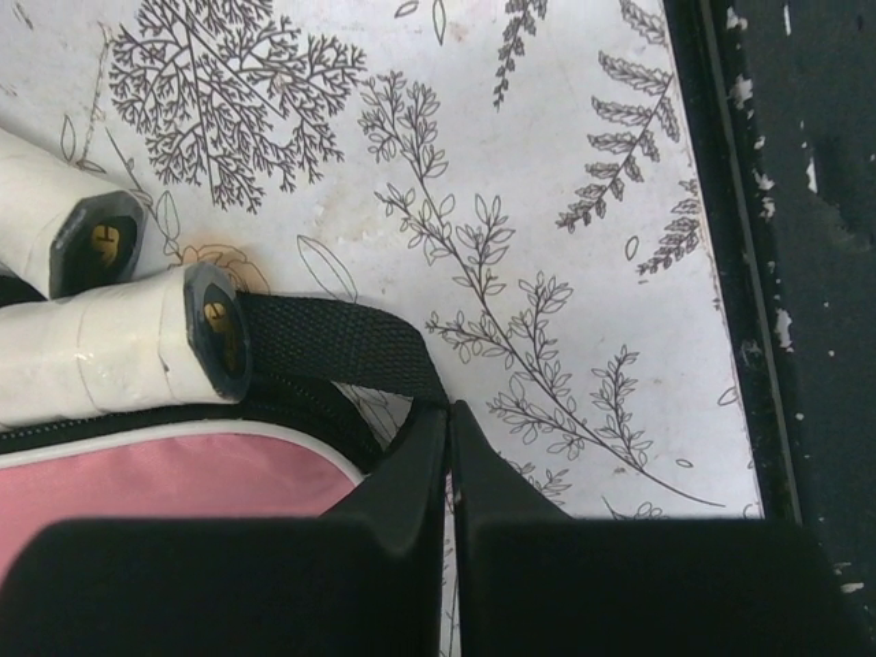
(1) By how much, and which way, is the white racket handle @ (x=32, y=211) off to the side of the gripper, in centimetres? Round it.
Solution: left 9
